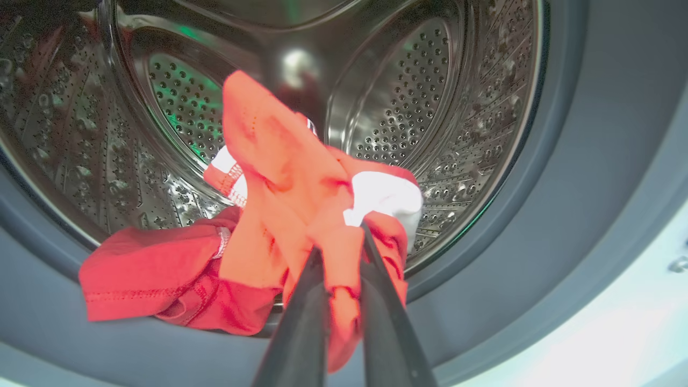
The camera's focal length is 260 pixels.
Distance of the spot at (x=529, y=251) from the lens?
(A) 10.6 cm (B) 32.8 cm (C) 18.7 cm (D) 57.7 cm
A
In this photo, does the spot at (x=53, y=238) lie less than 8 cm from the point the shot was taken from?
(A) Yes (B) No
B
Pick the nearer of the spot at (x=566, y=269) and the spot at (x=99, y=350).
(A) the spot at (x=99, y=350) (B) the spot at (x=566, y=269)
B
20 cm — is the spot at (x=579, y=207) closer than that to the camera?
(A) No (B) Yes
B
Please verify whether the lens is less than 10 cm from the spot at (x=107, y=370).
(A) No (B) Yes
A
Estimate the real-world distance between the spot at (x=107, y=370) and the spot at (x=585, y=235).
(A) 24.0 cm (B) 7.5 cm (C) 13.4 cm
A
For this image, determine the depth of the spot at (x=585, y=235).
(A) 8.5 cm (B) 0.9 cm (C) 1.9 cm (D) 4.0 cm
A
